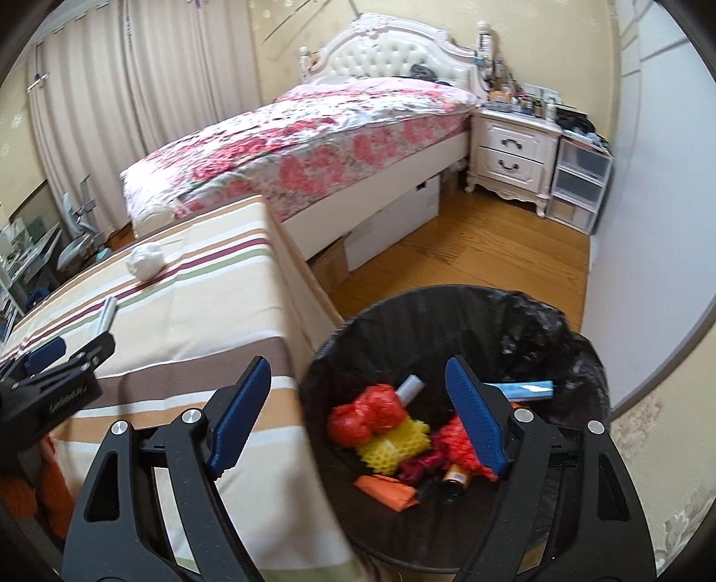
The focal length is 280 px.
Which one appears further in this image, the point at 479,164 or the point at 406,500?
the point at 479,164

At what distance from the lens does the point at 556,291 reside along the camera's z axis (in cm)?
95.5

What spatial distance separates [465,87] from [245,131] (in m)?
1.521

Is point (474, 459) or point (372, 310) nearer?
point (474, 459)

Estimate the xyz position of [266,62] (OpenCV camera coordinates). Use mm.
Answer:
(-1059, -2574, 2219)

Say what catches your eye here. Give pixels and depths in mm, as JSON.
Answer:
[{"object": "black-lined trash bin", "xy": [577, 358], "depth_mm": 193}]

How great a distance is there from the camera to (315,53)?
76.50 inches

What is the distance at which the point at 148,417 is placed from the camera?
0.417ft

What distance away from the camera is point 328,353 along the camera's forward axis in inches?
9.42

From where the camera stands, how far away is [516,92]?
121.1 centimetres

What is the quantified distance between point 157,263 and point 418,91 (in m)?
1.434

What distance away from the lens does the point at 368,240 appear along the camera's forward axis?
3.729 feet

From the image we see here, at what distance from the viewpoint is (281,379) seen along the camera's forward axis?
14.6cm

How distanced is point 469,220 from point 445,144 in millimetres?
424

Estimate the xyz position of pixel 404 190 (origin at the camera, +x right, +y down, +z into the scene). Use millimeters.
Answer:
(193, -421, 1118)

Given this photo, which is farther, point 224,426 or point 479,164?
point 479,164

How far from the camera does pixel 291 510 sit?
93mm

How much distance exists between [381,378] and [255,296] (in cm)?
14.7
